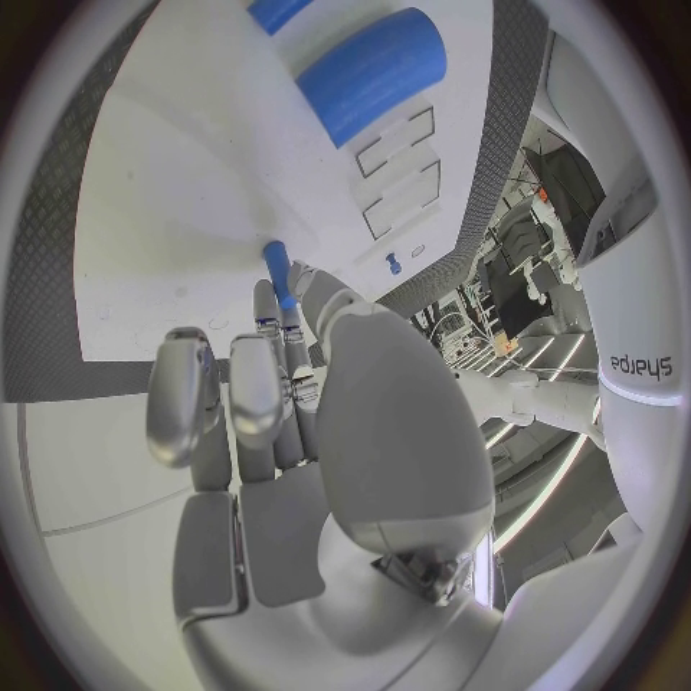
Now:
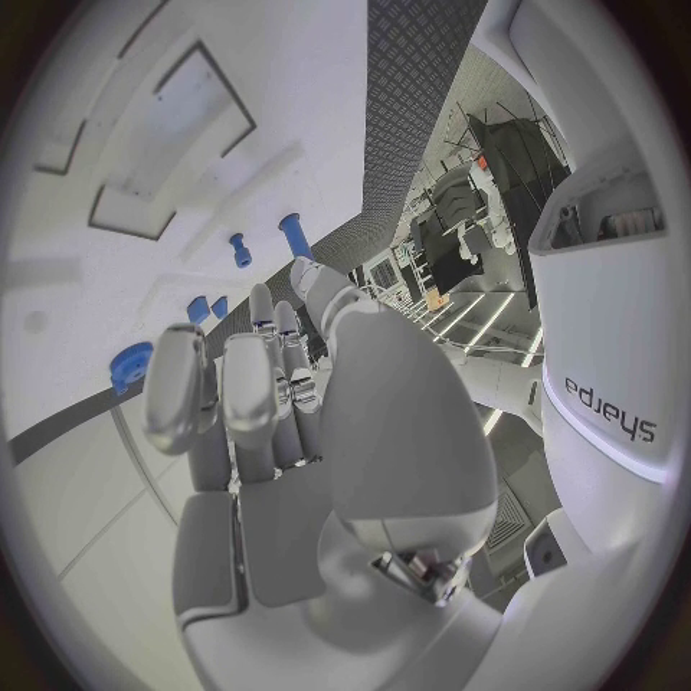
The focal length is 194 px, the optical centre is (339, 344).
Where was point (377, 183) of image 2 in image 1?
[467, 226]
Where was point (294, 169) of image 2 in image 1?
[429, 215]
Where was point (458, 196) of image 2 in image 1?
[523, 232]
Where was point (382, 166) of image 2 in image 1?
[471, 214]
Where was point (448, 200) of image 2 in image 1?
[513, 238]
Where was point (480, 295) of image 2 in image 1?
[550, 339]
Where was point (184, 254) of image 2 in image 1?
[358, 255]
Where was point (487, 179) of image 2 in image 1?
[549, 211]
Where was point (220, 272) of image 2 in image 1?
[365, 278]
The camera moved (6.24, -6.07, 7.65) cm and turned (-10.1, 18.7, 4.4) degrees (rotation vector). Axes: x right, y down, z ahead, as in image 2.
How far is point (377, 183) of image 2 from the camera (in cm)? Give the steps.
Match in image 1: (467, 226)
Lens distortion: too large to triangulate
Estimated depth ≈ 20.0 cm
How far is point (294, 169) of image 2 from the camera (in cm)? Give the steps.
Match in image 1: (429, 215)
Lens distortion: too large to triangulate
Estimated depth ≈ 11.2 cm
